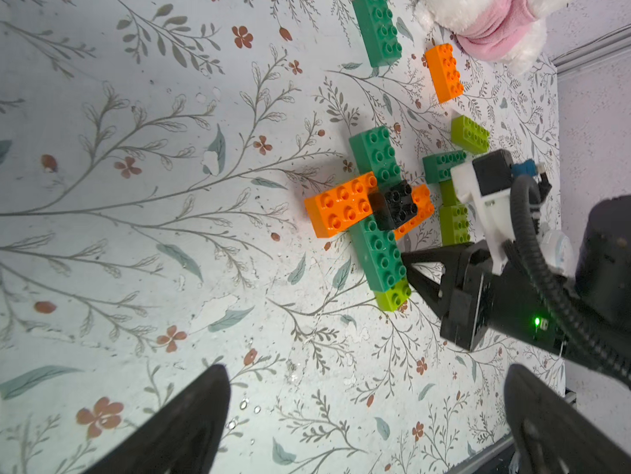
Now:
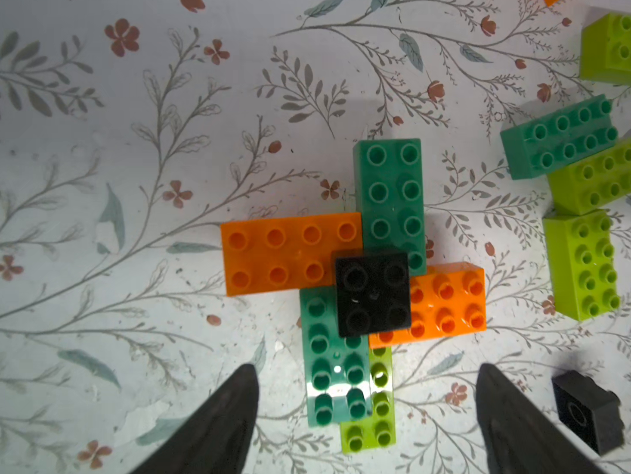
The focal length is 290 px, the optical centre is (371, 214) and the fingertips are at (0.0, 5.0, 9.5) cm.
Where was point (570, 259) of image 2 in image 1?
[453, 227]
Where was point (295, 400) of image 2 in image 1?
[319, 302]
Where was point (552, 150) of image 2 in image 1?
[446, 170]
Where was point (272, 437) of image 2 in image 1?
[303, 329]
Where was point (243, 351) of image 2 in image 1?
[291, 262]
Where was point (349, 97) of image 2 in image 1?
[359, 117]
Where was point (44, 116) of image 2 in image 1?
[180, 66]
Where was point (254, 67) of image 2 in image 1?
[314, 83]
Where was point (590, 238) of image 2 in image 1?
[460, 217]
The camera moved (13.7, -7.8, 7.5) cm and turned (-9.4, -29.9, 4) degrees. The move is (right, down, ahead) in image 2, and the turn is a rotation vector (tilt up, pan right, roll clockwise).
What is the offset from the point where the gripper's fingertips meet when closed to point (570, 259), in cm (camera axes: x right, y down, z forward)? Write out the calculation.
Same point in image 1: (453, 227)
Lens distortion: small
Without the rotation = (453, 227) rotated by (9.4, 29.9, -4) degrees = (670, 159)
Disparity in x = 670 - 570 = 100 px
Pixels from centre = 670 - 371 = 299 px
Depth = (focal length · move right - pixels from centre · move ahead) / disparity = (290 · 13.7 - 299 · 7.5) / 100 = (3973 - 2242.5) / 100 = 1730.5 / 100 = 17.3 cm
Right of the camera ≈ 12.0 cm
Down from the camera ≈ 2.5 cm
From the fingertips = (right, down, depth) - fingertips = (12.0, 2.5, 17.3) - (0.0, 5.0, 9.5) = (12.0, -2.5, 7.8) cm
Is that point where the fingertips would close? no
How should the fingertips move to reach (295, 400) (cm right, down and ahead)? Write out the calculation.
Same point in image 1: (319, 302)
Lens distortion: small
Without the rotation = (319, 302) rotated by (9.4, 29.9, -4) degrees = (479, 252)
Disparity in x = 479 - 295 = 184 px
Pixels from centre = 479 - 371 = 108 px
Depth = (focal length · move right - pixels from centre · move ahead) / disparity = (290 · 13.7 - 108 · 7.5) / 184 = (3973 - 810) / 184 = 3163 / 184 = 17.2 cm
Right of the camera ≈ -4.4 cm
Down from the camera ≈ 10.3 cm
From the fingertips = (right, down, depth) - fingertips = (-4.4, 10.3, 17.2) - (0.0, 5.0, 9.5) = (-4.4, 5.3, 7.7) cm
Is that point where the fingertips would close? no
